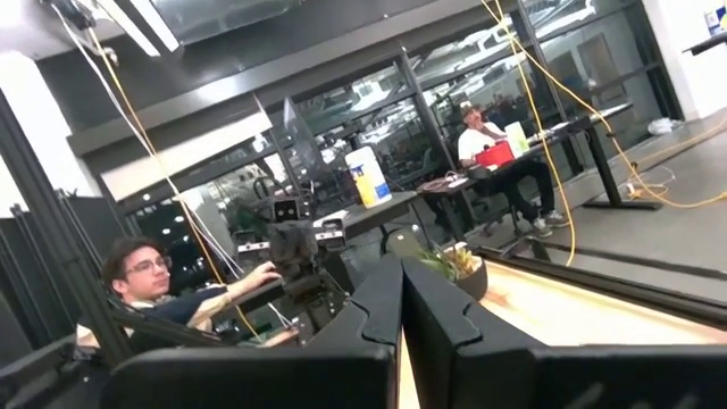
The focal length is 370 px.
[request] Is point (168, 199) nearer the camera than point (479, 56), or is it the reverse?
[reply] Point (168, 199)
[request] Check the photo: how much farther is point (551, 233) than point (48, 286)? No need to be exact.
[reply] 109 cm
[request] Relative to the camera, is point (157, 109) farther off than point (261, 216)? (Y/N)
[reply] Y
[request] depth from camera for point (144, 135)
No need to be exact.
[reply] 307 cm
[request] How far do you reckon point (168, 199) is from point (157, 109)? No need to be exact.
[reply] 76 cm
